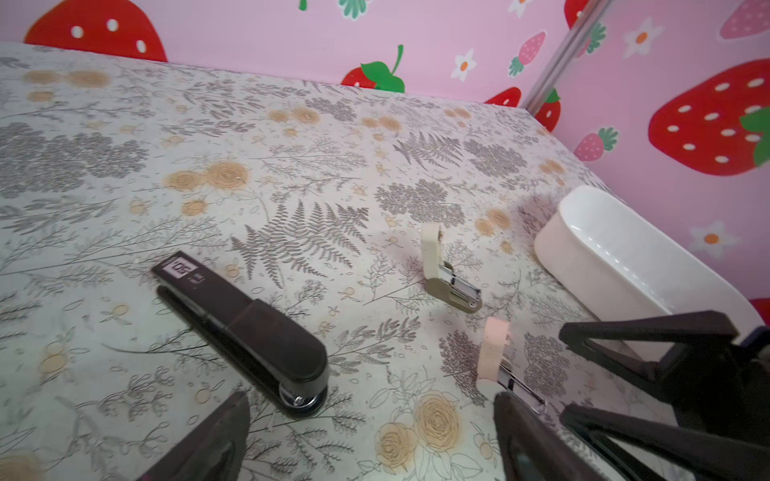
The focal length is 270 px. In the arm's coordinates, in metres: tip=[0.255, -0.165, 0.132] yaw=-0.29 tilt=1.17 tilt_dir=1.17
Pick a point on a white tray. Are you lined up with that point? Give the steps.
White tray: pixel (621, 291)
Where the gripper would land if lowered straight down: (326, 450)
Gap right in the image: about 0.305 m
Gap up in the image: about 0.135 m
Image right, in the arm's axes = (cos(yaw), sin(yaw)) = (cos(-0.29), sin(-0.29)) = (0.958, -0.286)
Image up, in the arm's axes = (-sin(yaw), cos(yaw)) = (0.286, 0.958)
Move = gap right * image right + gap up * image up = 0.305 * (0.958, -0.286) + 0.135 * (0.286, 0.958) = (0.331, 0.042) m
Target = tip + move = (0.255, -0.165) + (0.331, 0.042) = (0.586, -0.123) m
Length of the move = sqrt(0.331^2 + 0.042^2) = 0.334 m
Lined up (within 0.02 m)? 0.334 >= 0.02, so no
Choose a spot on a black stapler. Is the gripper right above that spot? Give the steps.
Black stapler: pixel (266, 344)
Where the gripper would land if lowered straight down: (326, 450)
Gap right in the image: about -0.048 m
Gap up in the image: about 0.043 m
Image right, in the arm's axes = (cos(yaw), sin(yaw)) = (cos(-0.29), sin(-0.29)) = (0.958, -0.286)
Image up, in the arm's axes = (-sin(yaw), cos(yaw)) = (0.286, 0.958)
Move = gap right * image right + gap up * image up = -0.048 * (0.958, -0.286) + 0.043 * (0.286, 0.958) = (-0.034, 0.055) m
Target = tip + move = (0.255, -0.165) + (-0.034, 0.055) = (0.221, -0.110) m
Length of the move = sqrt((-0.034)^2 + 0.055^2) = 0.065 m
Lined up (within 0.02 m)? 0.065 >= 0.02, so no
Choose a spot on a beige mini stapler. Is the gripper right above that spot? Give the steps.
Beige mini stapler: pixel (447, 287)
Where the gripper would land if lowered straight down: (326, 450)
Gap right in the image: about 0.107 m
Gap up in the image: about 0.127 m
Image right, in the arm's axes = (cos(yaw), sin(yaw)) = (cos(-0.29), sin(-0.29)) = (0.958, -0.286)
Image up, in the arm's axes = (-sin(yaw), cos(yaw)) = (0.286, 0.958)
Move = gap right * image right + gap up * image up = 0.107 * (0.958, -0.286) + 0.127 * (0.286, 0.958) = (0.139, 0.091) m
Target = tip + move = (0.255, -0.165) + (0.139, 0.091) = (0.394, -0.074) m
Length of the move = sqrt(0.139^2 + 0.091^2) = 0.166 m
Lined up (within 0.02 m)? 0.166 >= 0.02, so no
